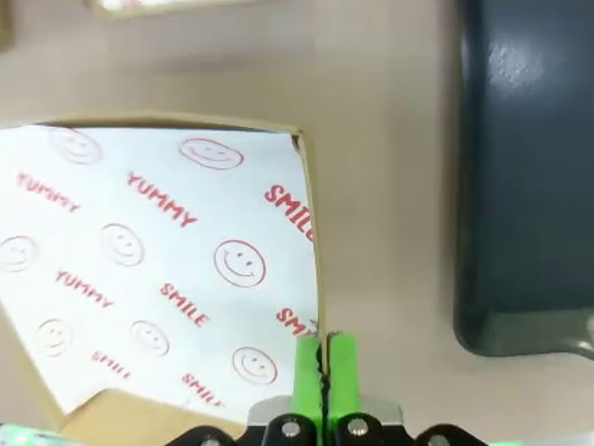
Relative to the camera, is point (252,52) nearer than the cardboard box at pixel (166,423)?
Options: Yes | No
No
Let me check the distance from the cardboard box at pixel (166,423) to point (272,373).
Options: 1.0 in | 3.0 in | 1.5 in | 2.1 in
2.1 in
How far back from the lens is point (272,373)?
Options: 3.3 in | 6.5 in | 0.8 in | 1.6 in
6.5 in
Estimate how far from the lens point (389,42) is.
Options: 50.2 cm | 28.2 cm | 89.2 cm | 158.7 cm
28.2 cm
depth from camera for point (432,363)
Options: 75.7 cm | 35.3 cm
35.3 cm
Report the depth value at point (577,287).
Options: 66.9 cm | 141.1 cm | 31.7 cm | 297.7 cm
31.7 cm
